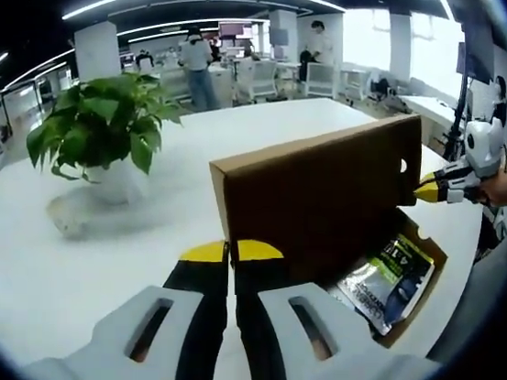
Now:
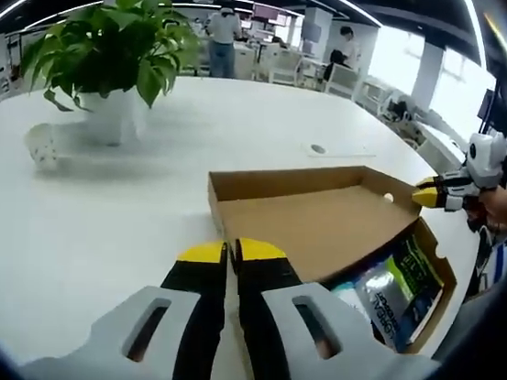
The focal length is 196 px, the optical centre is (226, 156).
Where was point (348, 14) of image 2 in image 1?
[311, 8]
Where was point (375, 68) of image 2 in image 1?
[348, 53]
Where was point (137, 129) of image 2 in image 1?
[139, 186]
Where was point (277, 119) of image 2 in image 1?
[260, 144]
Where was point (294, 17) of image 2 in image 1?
[260, 24]
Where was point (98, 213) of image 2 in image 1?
[127, 264]
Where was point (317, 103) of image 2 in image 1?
[296, 113]
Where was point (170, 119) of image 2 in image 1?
[165, 168]
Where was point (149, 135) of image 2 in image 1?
[151, 187]
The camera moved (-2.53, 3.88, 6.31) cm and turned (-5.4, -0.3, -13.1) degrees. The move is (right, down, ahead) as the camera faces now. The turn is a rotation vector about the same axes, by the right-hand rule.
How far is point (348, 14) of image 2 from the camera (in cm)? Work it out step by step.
In image 1: (311, 8)
Lens distortion: too large to triangulate
Estimated depth ≈ 379.4 cm
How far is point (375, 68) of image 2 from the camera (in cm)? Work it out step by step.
In image 1: (348, 53)
Lens distortion: too large to triangulate
Estimated depth ≈ 369.2 cm
